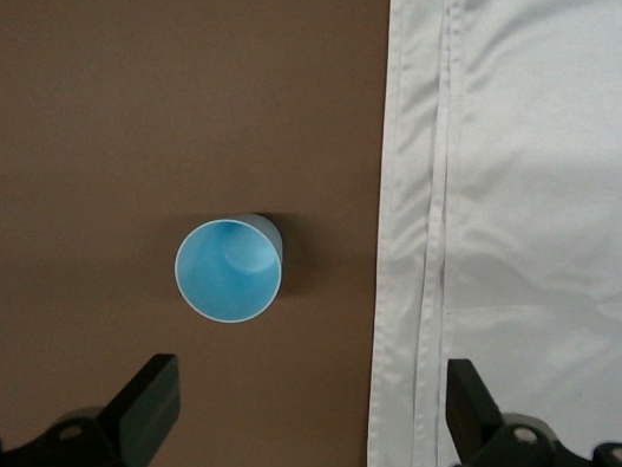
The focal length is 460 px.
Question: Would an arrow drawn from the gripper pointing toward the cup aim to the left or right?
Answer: left

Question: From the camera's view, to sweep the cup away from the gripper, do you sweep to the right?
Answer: no

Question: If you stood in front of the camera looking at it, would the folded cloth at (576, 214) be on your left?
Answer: yes

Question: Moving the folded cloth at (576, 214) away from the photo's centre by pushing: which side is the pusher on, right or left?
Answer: left

